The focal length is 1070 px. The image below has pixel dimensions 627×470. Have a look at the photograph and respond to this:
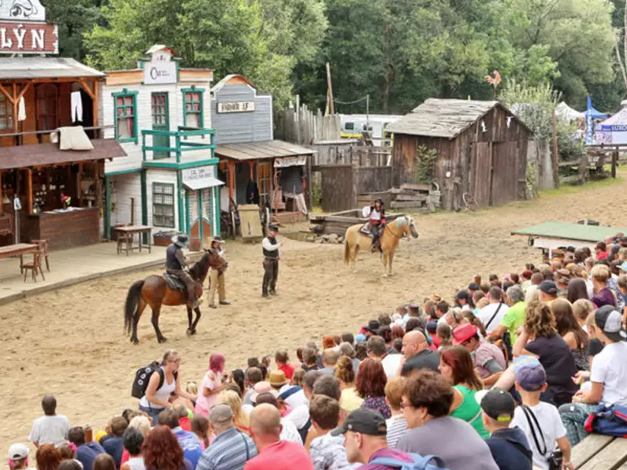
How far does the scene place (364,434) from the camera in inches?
243

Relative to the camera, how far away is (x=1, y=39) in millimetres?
26872

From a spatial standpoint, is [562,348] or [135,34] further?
[135,34]

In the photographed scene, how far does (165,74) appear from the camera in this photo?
3058 centimetres

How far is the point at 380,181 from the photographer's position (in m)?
37.3

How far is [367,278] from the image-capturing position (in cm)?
2575

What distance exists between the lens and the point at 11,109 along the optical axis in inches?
1103

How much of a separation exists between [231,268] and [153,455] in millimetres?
19767

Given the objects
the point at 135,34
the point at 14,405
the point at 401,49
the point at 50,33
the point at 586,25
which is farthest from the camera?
the point at 586,25

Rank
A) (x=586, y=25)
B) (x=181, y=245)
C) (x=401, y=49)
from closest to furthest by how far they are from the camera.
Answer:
1. (x=181, y=245)
2. (x=401, y=49)
3. (x=586, y=25)

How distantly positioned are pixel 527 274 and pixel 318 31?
35774 mm

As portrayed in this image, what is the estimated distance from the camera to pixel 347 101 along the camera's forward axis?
57.1 metres

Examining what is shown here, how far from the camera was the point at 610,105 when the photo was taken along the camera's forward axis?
75.0 meters

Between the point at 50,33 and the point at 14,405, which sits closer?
the point at 14,405

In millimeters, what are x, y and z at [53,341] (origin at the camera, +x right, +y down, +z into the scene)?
(-4930, 2013, 20387)

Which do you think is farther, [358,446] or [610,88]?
[610,88]

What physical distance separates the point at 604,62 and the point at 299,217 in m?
37.8

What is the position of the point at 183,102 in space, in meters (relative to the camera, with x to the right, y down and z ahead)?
(-3.77, -3.85, 31.14)

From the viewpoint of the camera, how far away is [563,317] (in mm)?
10253

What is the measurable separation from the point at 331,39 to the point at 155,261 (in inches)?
1185

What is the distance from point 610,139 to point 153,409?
43.8 metres

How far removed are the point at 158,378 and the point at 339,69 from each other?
44795 mm

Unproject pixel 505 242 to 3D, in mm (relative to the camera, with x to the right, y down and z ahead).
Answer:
(5428, 200, 30180)
